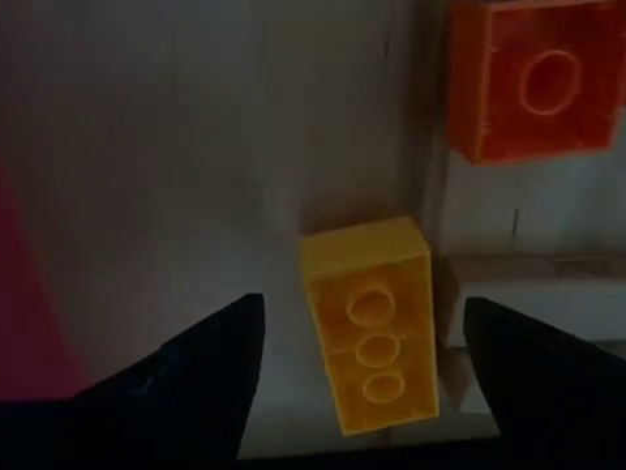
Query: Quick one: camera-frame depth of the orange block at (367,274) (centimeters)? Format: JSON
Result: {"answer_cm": 11.1}
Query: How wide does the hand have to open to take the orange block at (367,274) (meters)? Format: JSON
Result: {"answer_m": 0.031}
